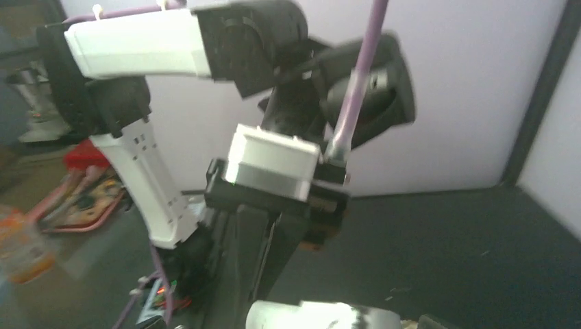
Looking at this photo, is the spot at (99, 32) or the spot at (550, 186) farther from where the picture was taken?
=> spot at (550, 186)
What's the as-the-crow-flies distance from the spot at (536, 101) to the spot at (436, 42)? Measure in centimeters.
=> 27.7
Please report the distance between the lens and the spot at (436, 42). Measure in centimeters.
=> 62.2
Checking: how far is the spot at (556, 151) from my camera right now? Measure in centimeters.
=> 64.5
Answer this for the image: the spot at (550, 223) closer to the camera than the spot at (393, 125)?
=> No
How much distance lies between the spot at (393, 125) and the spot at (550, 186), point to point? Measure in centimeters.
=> 69.9
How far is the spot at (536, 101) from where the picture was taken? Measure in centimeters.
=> 66.4
